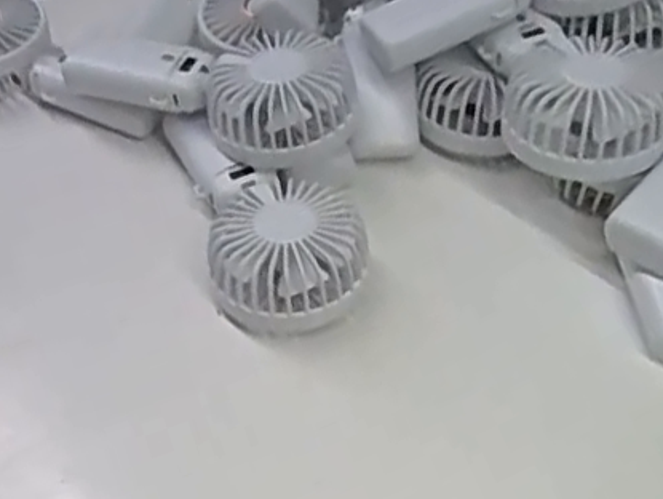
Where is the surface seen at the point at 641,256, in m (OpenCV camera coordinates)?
(0.162, 0.004, 0.501)

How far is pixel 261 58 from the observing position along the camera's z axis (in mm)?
541

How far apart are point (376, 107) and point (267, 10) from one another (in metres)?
0.091

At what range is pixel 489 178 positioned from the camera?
0.589 metres

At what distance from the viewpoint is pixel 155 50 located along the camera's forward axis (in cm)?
57.3

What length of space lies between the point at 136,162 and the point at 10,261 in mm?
103

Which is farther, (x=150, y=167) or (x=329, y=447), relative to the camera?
(x=150, y=167)

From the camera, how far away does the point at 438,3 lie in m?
0.557

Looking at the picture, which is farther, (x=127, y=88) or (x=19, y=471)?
(x=127, y=88)

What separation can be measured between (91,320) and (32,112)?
0.628ft

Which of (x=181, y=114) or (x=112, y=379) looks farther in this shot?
(x=181, y=114)

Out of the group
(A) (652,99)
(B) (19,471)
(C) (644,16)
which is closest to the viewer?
(B) (19,471)

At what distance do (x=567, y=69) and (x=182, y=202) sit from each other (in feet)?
0.761

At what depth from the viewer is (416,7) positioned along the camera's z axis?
563 mm

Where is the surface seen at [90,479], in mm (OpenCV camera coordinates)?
(-121, 115, 452)

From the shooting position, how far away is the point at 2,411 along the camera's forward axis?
471 millimetres

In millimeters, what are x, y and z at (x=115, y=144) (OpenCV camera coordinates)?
(-142, -69, 599)

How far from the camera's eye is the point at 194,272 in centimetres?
52.7

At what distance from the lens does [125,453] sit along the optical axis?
46.3cm

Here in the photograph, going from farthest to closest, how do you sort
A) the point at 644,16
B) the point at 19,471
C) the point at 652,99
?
the point at 644,16, the point at 652,99, the point at 19,471

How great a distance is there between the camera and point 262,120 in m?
0.531

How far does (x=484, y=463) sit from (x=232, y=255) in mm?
166

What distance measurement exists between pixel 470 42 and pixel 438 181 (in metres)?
0.087
